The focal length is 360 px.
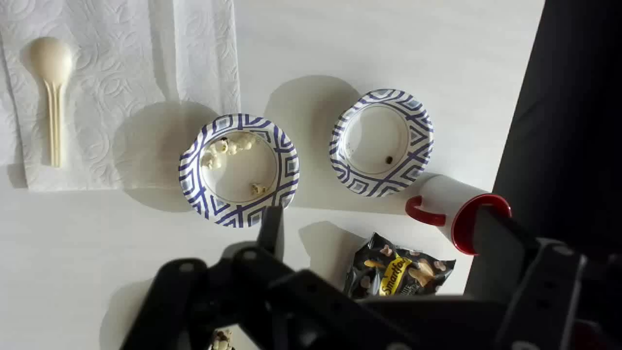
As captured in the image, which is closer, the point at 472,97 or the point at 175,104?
the point at 175,104

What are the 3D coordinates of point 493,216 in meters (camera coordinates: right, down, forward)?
(0.073, 0.016, 0.144)

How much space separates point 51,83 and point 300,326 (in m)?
0.448

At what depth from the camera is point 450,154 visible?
55.1 cm

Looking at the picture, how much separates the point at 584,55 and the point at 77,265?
1.588 meters

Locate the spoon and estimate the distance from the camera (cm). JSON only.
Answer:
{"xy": [54, 97], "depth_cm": 40.7}

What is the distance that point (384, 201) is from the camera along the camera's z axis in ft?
1.807

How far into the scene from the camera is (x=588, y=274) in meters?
0.112

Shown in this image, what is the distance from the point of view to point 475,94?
20.82 inches

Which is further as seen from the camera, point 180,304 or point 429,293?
point 429,293

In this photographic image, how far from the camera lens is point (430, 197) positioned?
20.52 inches

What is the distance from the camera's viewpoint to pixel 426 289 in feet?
1.906

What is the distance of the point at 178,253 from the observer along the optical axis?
50.2cm

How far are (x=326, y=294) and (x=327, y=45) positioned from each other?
42.3 centimetres

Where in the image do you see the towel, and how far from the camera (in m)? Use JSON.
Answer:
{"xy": [112, 58], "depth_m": 0.409}

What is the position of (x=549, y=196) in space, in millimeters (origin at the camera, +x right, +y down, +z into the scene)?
(928, 74, 1403)

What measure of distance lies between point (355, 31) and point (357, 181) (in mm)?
199

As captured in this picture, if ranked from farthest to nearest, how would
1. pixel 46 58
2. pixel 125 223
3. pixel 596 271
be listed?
pixel 125 223, pixel 46 58, pixel 596 271

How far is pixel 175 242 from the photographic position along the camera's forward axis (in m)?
0.496
